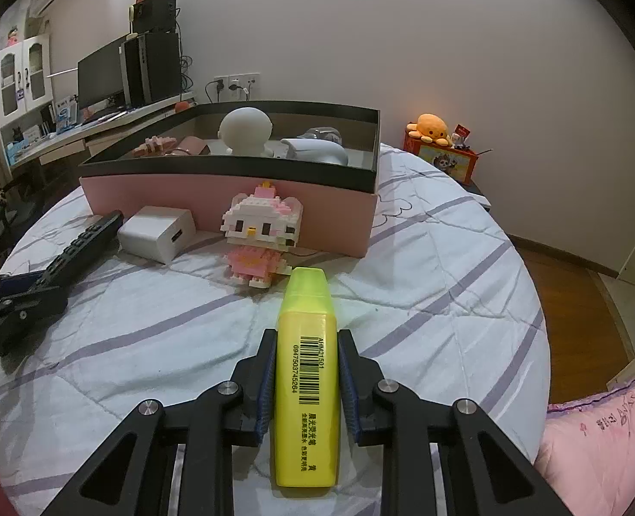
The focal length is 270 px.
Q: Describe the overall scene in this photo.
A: A black two-jawed gripper reaches over a round table covered with a pale, striped quilted cloth, holding a yellow highlighter. Nearby on the table are a small figure built from blocks, a white cube-shaped item and a pink box with a dark rim holding several things. Behind it are a desk with a monitor, a white cabinet and a plain pale wall.
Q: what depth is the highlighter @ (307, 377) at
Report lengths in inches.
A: 3.5 inches
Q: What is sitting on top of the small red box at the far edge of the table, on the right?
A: It is an orange plush-looking toy with a rounded head.
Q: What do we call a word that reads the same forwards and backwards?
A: A palindrome.
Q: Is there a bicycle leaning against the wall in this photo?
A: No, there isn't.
